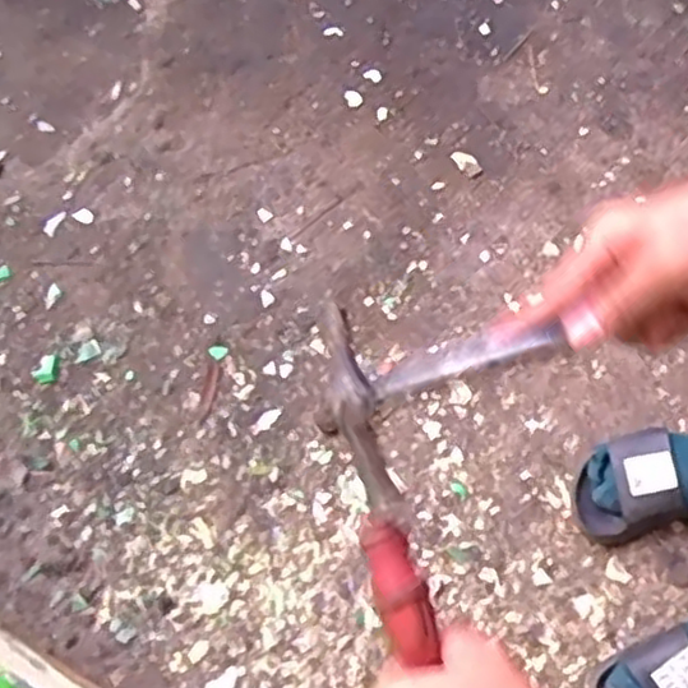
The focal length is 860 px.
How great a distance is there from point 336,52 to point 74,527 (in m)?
0.748

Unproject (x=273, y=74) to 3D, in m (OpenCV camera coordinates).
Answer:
(-0.109, -0.421, 1.313)

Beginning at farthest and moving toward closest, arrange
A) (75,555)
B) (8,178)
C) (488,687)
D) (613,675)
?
(8,178)
(75,555)
(613,675)
(488,687)

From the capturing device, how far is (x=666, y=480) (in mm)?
988

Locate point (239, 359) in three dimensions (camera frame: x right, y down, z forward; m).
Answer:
(-0.132, 0.016, 1.140)

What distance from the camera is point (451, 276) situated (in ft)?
3.765

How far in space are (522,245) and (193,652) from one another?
643mm

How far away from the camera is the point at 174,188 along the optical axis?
122.8 centimetres

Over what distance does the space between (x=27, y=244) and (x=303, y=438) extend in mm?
470

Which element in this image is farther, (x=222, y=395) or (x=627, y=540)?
(x=222, y=395)

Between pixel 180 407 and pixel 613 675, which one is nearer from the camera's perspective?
pixel 613 675

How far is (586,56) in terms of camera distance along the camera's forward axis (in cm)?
125.0

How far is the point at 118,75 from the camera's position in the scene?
50.78 inches

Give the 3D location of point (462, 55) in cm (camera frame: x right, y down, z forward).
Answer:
(18.2, -44.5, 126.9)

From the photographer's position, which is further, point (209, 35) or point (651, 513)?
point (209, 35)

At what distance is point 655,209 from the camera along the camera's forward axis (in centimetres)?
38.2

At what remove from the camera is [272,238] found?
46.88 inches

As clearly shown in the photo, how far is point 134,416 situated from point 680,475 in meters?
0.665

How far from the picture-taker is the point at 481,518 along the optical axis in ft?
3.440

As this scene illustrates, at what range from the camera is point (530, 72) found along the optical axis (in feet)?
4.095

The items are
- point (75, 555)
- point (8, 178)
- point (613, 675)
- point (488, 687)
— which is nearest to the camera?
point (488, 687)

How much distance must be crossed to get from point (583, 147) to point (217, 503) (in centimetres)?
69.4

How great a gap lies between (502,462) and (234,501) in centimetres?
33.1
